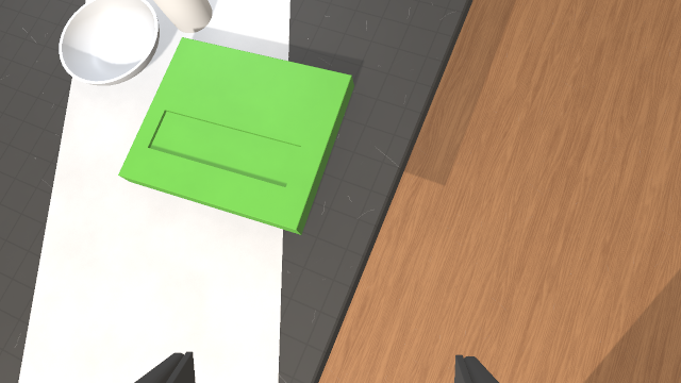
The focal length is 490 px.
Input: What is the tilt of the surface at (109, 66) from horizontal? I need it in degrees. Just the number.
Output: 1
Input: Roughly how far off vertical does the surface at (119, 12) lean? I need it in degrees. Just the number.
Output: 43
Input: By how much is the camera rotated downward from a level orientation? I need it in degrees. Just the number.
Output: 71
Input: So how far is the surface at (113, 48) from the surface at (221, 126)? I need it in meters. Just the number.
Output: 0.165
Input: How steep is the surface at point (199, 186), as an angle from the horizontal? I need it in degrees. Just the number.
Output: 0
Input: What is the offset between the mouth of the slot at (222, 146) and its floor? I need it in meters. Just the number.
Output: 0.004
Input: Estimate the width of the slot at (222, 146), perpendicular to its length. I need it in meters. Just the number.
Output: 0.039
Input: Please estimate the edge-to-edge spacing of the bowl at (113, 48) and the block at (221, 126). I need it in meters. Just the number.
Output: 0.019
